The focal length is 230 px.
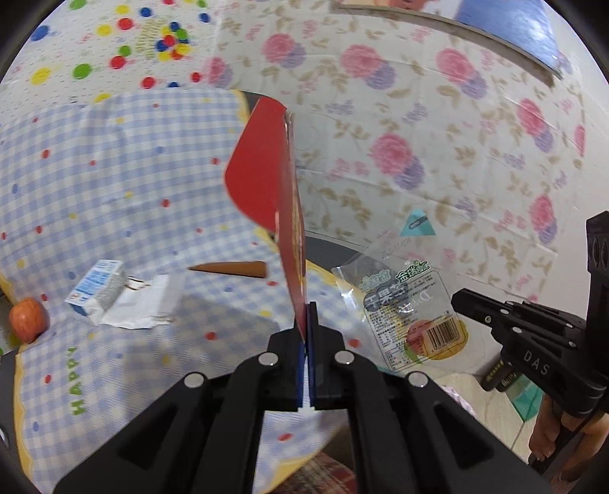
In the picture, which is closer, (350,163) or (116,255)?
(116,255)

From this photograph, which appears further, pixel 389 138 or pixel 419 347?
pixel 389 138

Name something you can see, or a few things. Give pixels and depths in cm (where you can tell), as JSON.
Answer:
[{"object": "carrot", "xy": [236, 269], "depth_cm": 39.2}, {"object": "blue checked cloth", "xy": [95, 182]}, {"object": "apple", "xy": [27, 319]}, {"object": "flat red Ultraman box", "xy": [267, 179], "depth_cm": 8.5}, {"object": "small milk carton", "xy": [97, 291]}, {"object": "wrapper", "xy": [411, 304], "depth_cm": 18.1}]

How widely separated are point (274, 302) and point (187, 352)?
0.488 feet

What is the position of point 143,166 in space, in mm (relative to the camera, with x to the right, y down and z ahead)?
(-272, -154, 309)

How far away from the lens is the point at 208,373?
0.20 m

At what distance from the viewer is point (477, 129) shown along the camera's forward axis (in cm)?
40.4

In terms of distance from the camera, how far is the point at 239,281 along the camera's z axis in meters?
0.38

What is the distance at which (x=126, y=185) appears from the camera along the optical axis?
295 millimetres

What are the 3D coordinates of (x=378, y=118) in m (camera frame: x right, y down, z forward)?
(0.192, -0.354, 0.501)

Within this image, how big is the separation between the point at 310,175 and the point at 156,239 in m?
0.44

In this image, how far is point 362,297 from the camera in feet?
0.66

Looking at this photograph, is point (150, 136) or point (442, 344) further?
point (150, 136)

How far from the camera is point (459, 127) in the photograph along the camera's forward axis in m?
0.42

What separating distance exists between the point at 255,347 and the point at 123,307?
0.22m

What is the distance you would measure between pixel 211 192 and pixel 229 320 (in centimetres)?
26.4

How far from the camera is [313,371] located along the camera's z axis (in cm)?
7.4

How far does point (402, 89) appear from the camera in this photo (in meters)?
0.44
